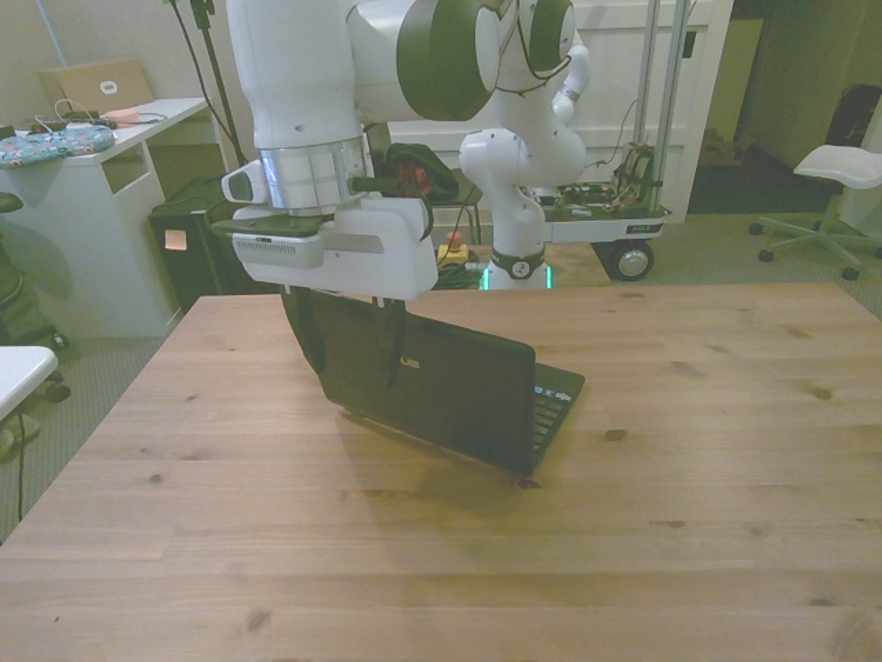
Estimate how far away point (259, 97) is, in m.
0.38
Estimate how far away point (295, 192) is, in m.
0.41
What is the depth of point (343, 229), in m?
0.43
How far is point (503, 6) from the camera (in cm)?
47.5
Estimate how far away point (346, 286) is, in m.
0.45
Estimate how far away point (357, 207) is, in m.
0.42
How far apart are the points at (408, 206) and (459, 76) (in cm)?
10.5
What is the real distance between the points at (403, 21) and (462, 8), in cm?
4.6
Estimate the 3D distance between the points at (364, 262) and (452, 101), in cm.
14.4
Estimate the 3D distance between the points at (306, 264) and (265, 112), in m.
0.13
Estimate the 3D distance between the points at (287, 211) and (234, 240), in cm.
8.5
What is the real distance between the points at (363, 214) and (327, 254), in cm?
5.6
